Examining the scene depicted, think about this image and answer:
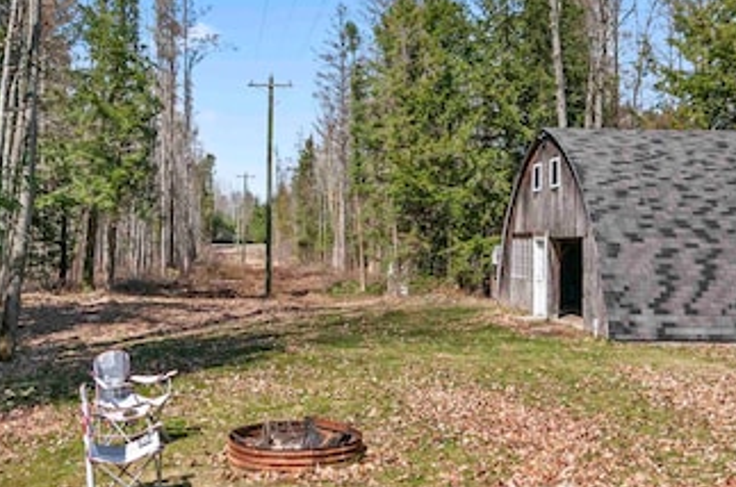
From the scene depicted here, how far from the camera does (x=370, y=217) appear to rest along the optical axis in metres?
34.8

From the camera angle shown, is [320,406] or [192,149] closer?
[320,406]

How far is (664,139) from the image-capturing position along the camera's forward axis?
70.4 ft

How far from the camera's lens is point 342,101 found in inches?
1628

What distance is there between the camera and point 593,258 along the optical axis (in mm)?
17600

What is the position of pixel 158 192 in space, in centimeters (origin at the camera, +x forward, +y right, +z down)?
(3844, -956, -236)

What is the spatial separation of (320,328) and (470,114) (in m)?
12.6

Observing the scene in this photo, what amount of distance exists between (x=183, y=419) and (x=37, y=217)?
2461 cm

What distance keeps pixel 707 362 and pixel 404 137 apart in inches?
664

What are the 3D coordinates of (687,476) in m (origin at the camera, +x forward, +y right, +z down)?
(7.81, 2.92, 2.13)

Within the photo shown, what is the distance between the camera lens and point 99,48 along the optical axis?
29416 mm

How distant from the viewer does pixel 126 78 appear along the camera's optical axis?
30.1 m

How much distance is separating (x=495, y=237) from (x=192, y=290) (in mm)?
11419

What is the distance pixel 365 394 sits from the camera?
11.7m

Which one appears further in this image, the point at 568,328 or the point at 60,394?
the point at 568,328

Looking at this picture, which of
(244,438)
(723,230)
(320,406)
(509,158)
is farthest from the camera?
(509,158)

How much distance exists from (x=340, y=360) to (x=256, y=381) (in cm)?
235

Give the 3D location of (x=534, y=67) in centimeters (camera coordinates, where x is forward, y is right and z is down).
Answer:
(3152, 624, -664)

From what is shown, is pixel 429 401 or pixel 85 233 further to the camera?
pixel 85 233

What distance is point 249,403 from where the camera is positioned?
1114cm

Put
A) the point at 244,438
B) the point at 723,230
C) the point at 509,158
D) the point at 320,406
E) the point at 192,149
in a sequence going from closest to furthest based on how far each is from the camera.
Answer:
1. the point at 244,438
2. the point at 320,406
3. the point at 723,230
4. the point at 509,158
5. the point at 192,149

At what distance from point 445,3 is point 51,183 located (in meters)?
16.3

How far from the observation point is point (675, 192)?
18970mm
